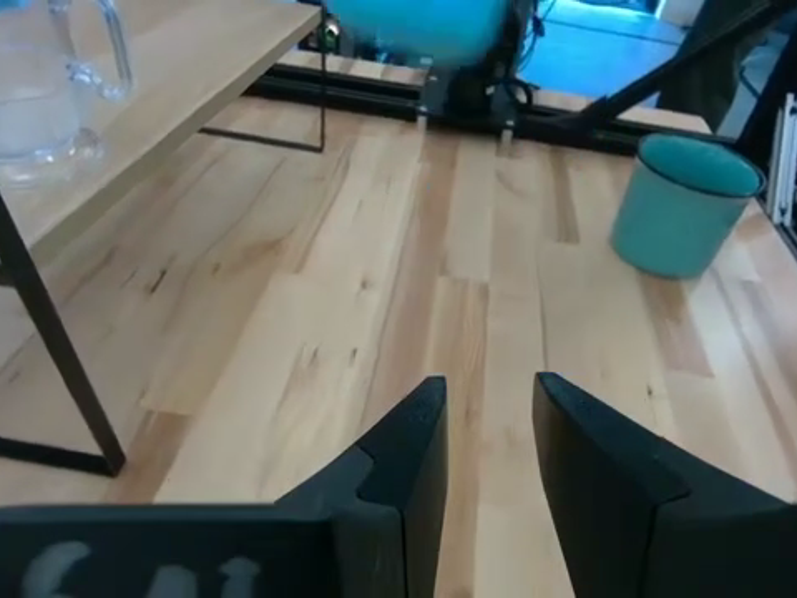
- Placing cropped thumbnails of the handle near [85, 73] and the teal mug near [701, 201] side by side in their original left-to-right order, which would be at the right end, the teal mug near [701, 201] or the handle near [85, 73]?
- the teal mug
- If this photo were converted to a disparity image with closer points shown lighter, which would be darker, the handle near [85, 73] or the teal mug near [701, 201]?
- the teal mug
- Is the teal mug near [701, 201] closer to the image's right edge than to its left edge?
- yes
